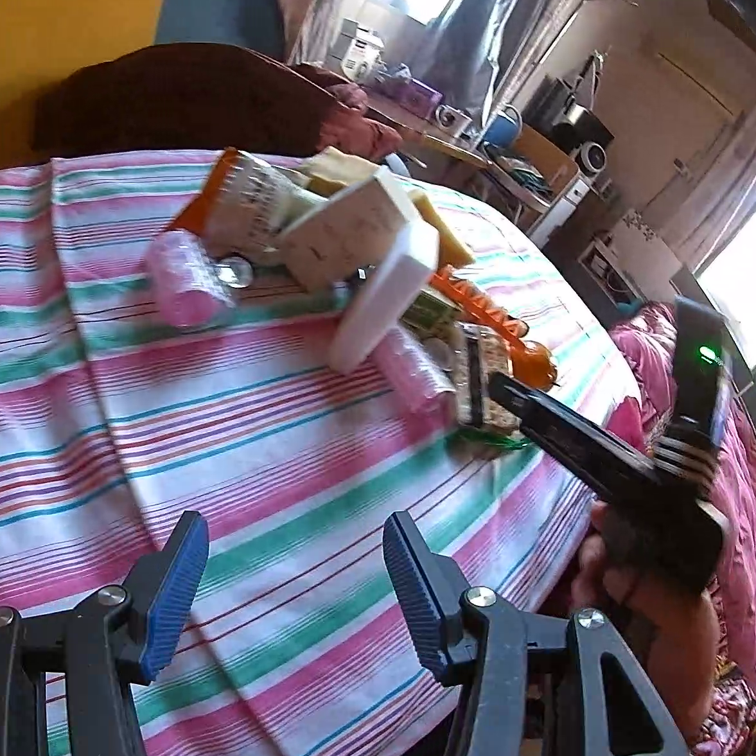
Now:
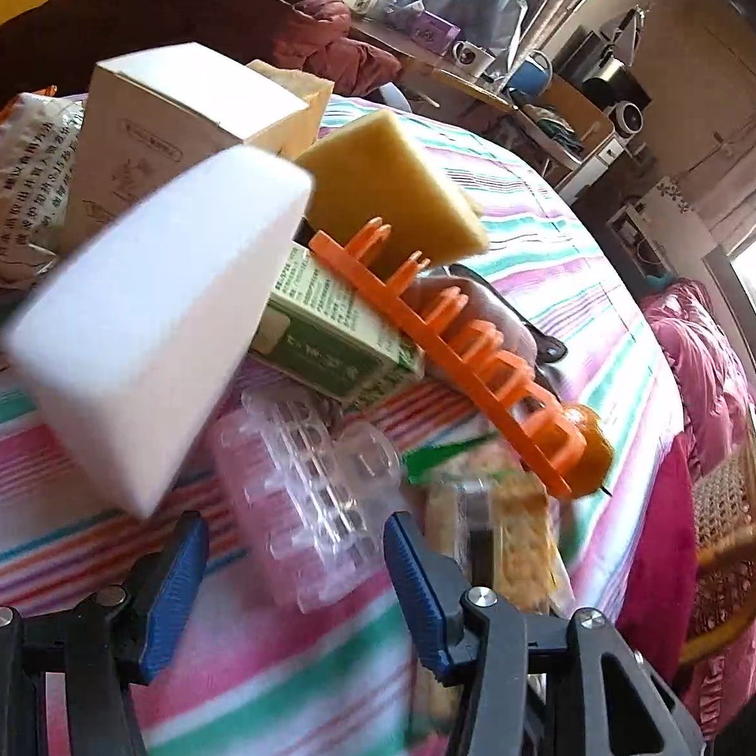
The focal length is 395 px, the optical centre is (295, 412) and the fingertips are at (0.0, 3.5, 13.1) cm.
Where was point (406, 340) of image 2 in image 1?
[453, 301]
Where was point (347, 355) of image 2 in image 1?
[431, 305]
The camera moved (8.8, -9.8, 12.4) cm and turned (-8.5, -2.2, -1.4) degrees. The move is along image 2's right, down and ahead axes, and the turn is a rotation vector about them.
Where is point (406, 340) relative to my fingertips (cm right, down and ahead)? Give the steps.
Match in image 1: (453, 301)
Lens distortion: too large to triangulate
Estimated depth ≈ 12.6 cm
Right of the camera ≈ 3.7 cm
Down from the camera ≈ -2.4 cm
From the fingertips = (right, down, depth) − fingertips = (3.7, -2.4, 12.6) − (0.0, 3.5, 13.1) = (3.7, -5.9, -0.5) cm
Between the fingers? no
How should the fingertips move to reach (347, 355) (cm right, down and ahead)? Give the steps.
Match in image 1: (431, 305)
Lens distortion: too large to triangulate
Estimated depth ≈ 12.3 cm
Right of the camera = (x − centre x) × depth ÷ focal length = (347 − 295) × 12.3 ÷ 395 = 1.6 cm
Down from the camera = (y − centre y) × depth ÷ focal length = (355 − 412) × 12.3 ÷ 395 = -1.8 cm
From the fingertips = (right, down, depth) − fingertips = (1.6, -1.8, 12.3) − (0.0, 3.5, 13.1) = (1.6, -5.3, -0.8) cm
Between the fingers? no
